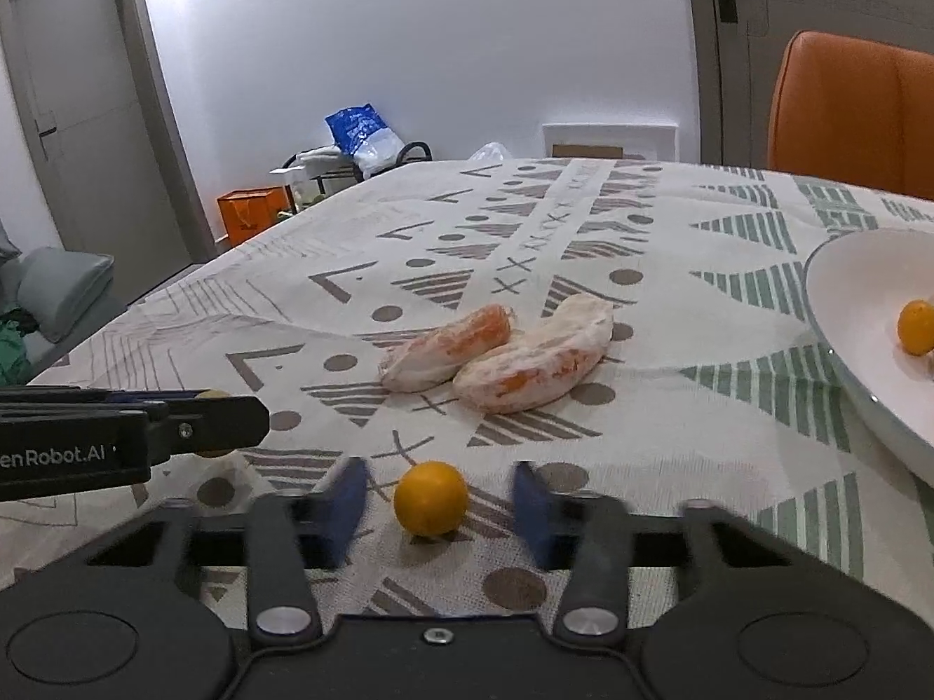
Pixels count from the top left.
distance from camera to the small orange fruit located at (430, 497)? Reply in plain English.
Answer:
The camera's distance to the small orange fruit located at (430, 497) comes out to 15.8 cm.
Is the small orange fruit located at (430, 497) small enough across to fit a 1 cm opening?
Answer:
No.
